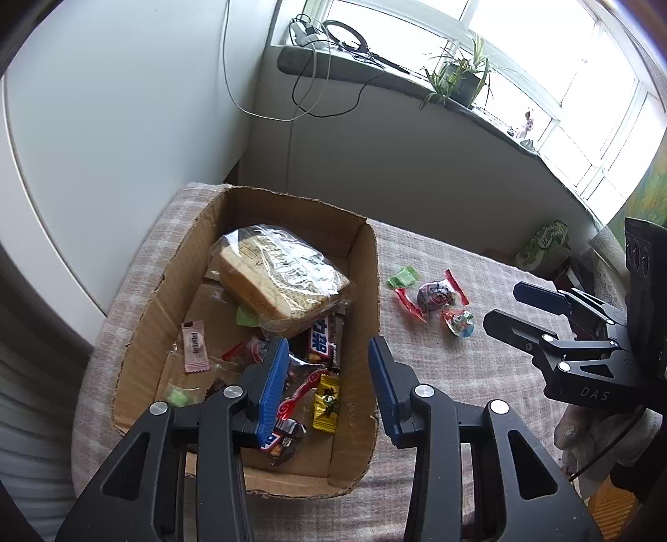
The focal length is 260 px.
> How far is pixel (485, 269) from where the picture was taken? Roughly is fine.
40 cm
> How far does the camera sit from pixel (292, 379)? Roughly is fine.
19 cm
> Need the closer of pixel (334, 107) and pixel (507, 241) to the camera.
Pixel (334, 107)
> Compute the depth of pixel (169, 201) in camera coordinates. Roughly is fine.
31 cm
> Distance of pixel (274, 66) from the lens? Roughly is fine.
47 cm
> camera to pixel (450, 379) distance pls
Roughly is fine.
25 cm
